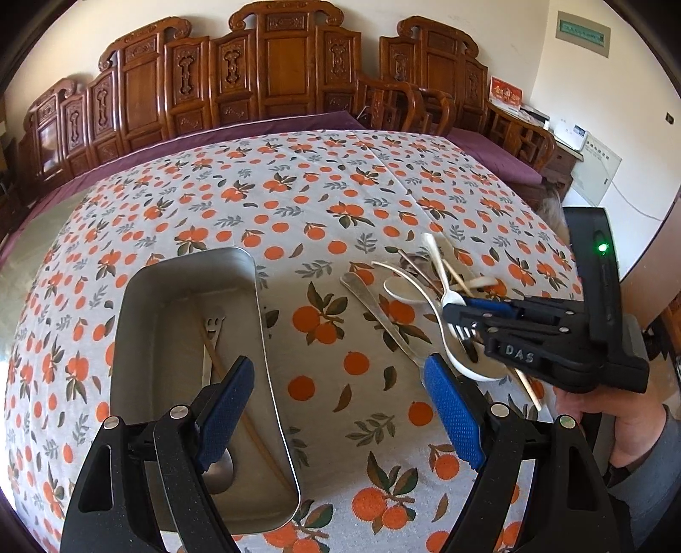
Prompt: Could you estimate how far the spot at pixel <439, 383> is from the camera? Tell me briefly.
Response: The estimated depth of the spot at pixel <439, 383> from the camera is 0.096 m.

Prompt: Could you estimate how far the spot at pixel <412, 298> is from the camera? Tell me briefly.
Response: The estimated depth of the spot at pixel <412, 298> from the camera is 0.250 m.

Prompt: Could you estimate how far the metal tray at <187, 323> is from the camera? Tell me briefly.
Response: The estimated depth of the metal tray at <187, 323> from the camera is 0.213 m.

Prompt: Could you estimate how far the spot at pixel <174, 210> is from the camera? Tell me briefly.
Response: The estimated depth of the spot at pixel <174, 210> from the camera is 0.326 m.

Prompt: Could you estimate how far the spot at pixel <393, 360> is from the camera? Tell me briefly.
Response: The estimated depth of the spot at pixel <393, 360> from the camera is 0.212 m.

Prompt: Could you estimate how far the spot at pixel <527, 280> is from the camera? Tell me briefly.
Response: The estimated depth of the spot at pixel <527, 280> from the camera is 0.289 m.

